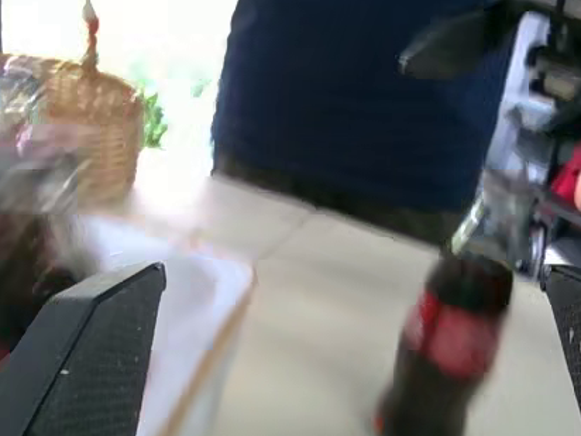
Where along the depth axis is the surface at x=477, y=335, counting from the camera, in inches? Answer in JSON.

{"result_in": 11.4}

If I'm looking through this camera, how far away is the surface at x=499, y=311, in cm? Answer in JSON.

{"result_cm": 29.0}

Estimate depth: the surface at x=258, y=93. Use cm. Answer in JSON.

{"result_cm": 79.1}

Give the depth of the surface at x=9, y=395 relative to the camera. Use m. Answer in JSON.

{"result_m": 0.061}

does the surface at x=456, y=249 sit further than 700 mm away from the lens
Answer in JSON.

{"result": false}

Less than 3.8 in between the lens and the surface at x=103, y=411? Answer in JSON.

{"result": true}

